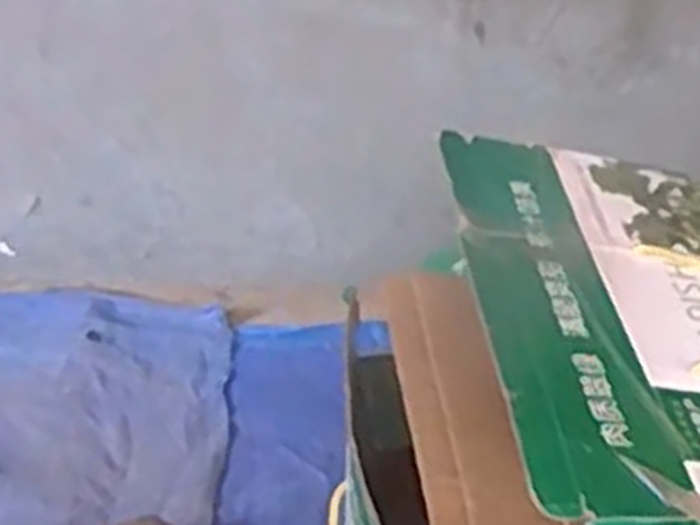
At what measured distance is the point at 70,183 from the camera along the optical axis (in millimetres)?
1416

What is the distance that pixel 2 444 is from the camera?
4.096 ft

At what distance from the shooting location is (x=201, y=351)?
1.38m

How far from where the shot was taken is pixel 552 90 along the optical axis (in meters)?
1.36

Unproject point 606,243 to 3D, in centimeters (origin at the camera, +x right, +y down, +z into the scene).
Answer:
(16.8, -1.2, 76.4)

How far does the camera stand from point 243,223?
57.08 inches

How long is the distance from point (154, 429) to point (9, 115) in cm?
39.7

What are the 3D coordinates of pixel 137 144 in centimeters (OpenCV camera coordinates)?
(-24.6, -13.8, 139.6)

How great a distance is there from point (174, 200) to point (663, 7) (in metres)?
0.61

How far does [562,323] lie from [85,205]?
2.841 ft

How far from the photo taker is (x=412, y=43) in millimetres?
1333

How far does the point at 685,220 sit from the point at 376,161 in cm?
63.2

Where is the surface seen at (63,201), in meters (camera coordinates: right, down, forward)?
(-0.339, -0.072, 1.428)

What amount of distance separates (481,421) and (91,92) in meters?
0.76

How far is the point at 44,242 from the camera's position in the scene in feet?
4.76

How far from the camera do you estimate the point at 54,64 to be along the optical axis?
4.394ft

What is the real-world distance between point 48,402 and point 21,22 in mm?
414

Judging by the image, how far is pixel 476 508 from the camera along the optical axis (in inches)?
28.13
